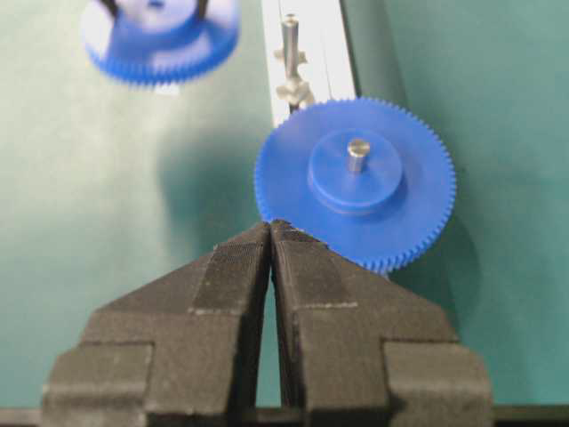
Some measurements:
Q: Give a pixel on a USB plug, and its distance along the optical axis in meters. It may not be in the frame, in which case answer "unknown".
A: unknown
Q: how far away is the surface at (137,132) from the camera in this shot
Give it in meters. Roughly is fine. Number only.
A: 0.41
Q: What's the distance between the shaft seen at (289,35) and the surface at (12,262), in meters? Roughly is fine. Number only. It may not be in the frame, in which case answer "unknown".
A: 0.23
